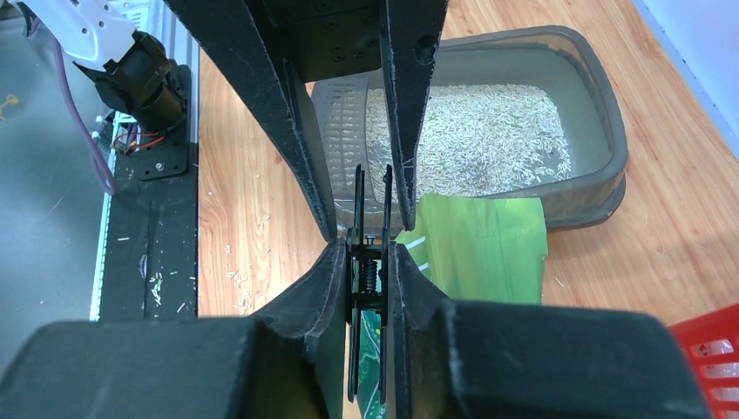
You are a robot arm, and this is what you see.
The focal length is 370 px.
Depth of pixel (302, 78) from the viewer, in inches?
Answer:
6.7
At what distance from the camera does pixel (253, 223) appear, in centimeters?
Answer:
48.7
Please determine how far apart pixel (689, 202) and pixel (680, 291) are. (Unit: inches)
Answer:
4.7
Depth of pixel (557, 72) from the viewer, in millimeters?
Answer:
484
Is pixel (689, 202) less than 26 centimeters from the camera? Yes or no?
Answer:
no
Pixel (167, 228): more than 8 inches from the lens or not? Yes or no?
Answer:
yes
